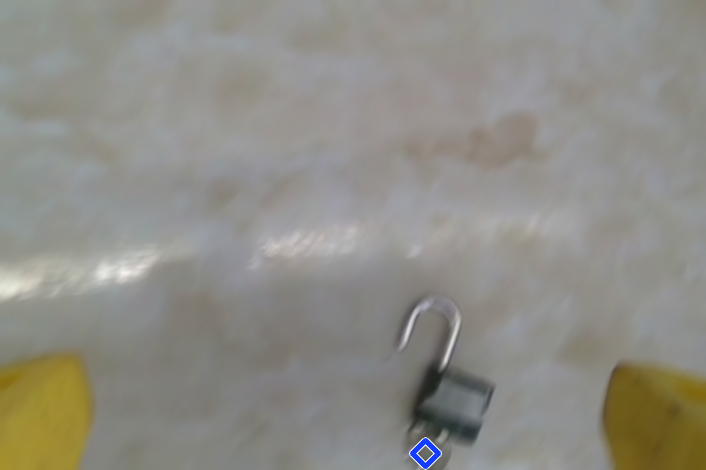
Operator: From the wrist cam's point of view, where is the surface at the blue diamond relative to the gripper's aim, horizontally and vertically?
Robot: Getting the TCP in line with the surface at the blue diamond takes 38mm right and 167mm down.
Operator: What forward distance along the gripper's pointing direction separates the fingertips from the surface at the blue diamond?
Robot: The approach-axis offset between the TCP and the surface at the blue diamond is 120mm.
